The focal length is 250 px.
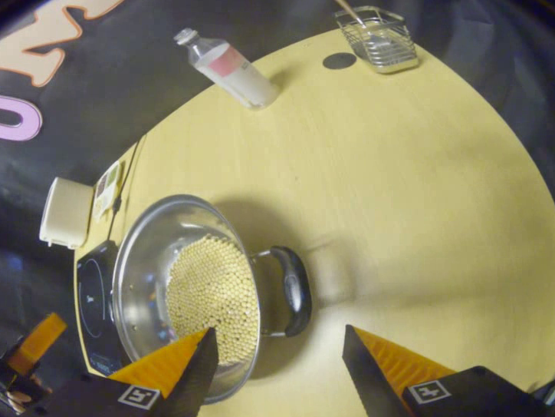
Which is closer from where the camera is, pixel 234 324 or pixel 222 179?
pixel 234 324

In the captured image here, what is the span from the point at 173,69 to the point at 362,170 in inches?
17.79

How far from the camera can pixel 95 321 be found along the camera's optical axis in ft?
1.25

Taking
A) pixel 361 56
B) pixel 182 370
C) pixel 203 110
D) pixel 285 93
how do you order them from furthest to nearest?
pixel 203 110 > pixel 285 93 > pixel 361 56 > pixel 182 370

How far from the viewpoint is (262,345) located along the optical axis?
24.1cm

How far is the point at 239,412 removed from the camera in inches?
8.61

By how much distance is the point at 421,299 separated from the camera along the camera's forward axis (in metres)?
0.18

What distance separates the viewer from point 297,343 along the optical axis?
0.22m

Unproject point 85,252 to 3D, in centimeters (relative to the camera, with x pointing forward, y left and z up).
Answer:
(62.9, 64.5, -14.4)

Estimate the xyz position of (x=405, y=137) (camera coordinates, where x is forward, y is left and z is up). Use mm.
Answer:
(237, -141, 93)

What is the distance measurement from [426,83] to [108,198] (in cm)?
74.3

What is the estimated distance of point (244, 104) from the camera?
0.36 m

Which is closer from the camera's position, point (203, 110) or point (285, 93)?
point (285, 93)

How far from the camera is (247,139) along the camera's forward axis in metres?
0.36

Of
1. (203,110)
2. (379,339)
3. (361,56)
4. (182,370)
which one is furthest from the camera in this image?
(203,110)

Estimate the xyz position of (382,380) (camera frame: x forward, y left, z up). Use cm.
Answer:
(7.1, -4.4, -7.9)

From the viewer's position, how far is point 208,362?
0.11 meters

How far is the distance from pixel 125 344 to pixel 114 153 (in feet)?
2.00

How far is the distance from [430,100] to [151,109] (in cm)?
57.8

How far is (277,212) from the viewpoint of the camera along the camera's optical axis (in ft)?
0.95

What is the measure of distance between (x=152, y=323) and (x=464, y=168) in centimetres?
47.3

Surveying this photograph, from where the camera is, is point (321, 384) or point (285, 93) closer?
point (321, 384)

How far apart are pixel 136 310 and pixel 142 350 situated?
0.07 metres
